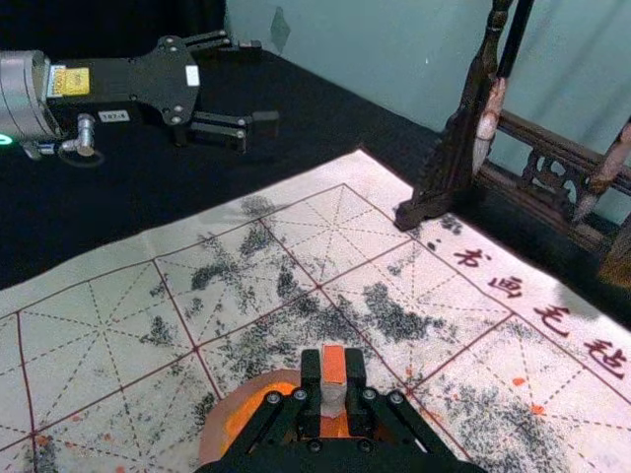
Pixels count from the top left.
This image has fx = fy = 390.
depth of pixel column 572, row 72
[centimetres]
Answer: 32.8 cm
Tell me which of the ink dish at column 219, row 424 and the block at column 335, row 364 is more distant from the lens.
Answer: the ink dish
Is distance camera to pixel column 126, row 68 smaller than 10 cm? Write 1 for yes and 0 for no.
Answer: 0
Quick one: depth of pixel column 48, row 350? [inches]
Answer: 10.2 in
